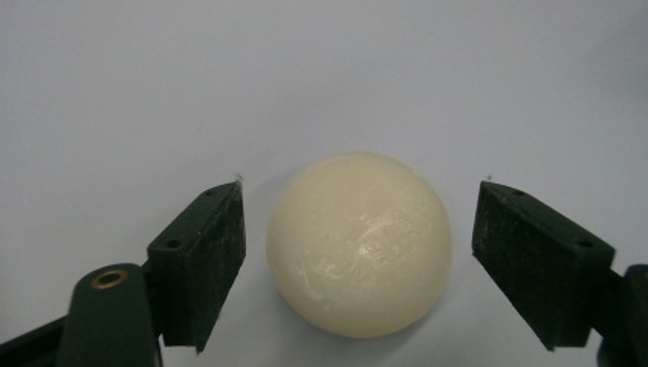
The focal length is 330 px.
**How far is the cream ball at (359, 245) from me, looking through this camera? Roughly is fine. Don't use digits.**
One hundred five millimetres

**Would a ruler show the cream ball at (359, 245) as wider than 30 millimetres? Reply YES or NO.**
YES

